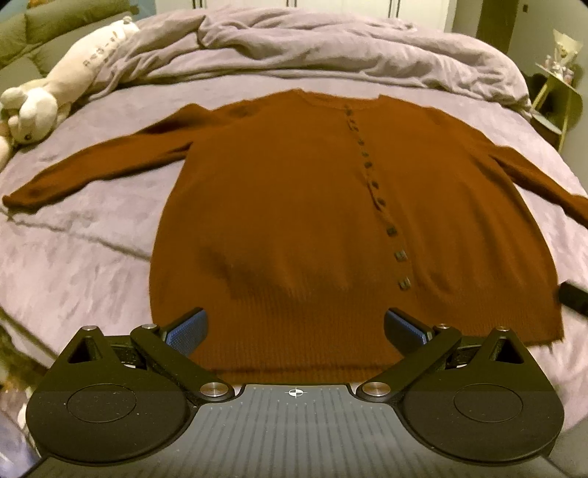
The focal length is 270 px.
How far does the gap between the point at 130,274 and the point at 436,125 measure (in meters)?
0.537

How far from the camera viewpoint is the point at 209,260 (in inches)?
9.86

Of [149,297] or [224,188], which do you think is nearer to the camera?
[149,297]

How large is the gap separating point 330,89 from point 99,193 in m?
0.506

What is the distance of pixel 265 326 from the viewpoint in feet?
0.710

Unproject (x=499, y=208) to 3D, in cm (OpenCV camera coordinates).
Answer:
(27.9, -4.8, 30.0)

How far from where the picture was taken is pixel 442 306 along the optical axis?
22.2cm

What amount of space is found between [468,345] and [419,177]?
29.8cm

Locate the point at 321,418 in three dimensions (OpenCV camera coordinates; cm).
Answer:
(0.6, 3.9, 5.2)

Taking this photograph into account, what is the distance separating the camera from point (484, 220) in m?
0.283

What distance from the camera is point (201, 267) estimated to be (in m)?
0.246

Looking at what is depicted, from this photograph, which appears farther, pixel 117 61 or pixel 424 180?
pixel 117 61

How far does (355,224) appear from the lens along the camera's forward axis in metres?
0.272

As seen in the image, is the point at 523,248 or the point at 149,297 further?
the point at 523,248

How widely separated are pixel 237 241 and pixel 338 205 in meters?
0.112

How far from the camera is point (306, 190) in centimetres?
30.4

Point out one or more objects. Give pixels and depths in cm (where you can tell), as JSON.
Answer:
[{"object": "pale plush toy", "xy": [55, 88]}, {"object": "yellow-green chair", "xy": [540, 97]}, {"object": "rust-brown buttoned cardigan", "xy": [294, 206], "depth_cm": 28.7}, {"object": "crumpled lilac duvet", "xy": [331, 48], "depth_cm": 57.7}, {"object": "lilac bed sheet", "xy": [85, 250], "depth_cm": 26.3}]

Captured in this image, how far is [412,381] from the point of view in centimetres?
6.3
